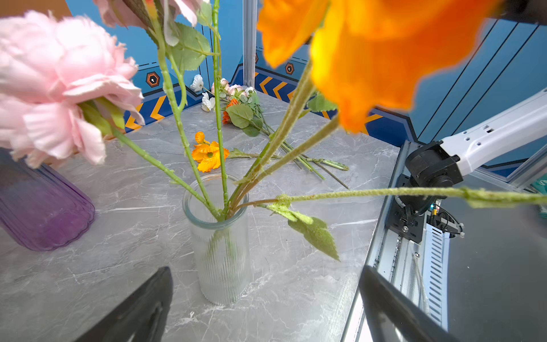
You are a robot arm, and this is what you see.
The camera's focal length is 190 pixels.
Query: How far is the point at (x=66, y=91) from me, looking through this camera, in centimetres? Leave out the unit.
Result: 9.0
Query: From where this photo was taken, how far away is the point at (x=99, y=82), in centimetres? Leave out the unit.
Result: 9.4
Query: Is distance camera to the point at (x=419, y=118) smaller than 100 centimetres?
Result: Yep.
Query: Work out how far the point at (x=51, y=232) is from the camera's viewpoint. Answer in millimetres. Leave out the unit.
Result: 320
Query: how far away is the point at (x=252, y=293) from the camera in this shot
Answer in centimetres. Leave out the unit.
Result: 31.9
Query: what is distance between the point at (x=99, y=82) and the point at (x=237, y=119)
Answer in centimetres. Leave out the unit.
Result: 55.1
